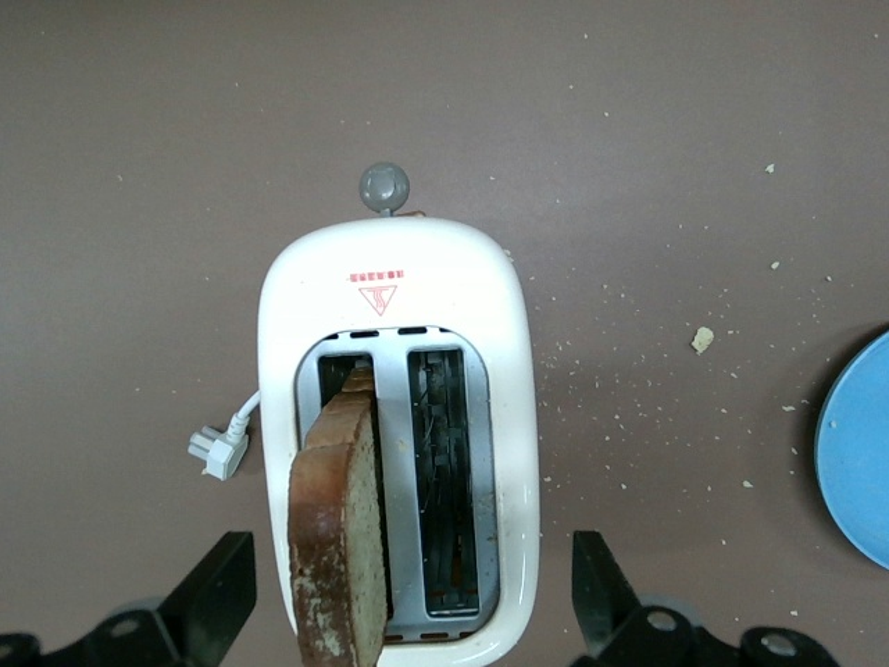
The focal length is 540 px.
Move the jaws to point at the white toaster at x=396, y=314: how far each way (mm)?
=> left 13, then up 66
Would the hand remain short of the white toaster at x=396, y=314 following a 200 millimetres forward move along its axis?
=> No
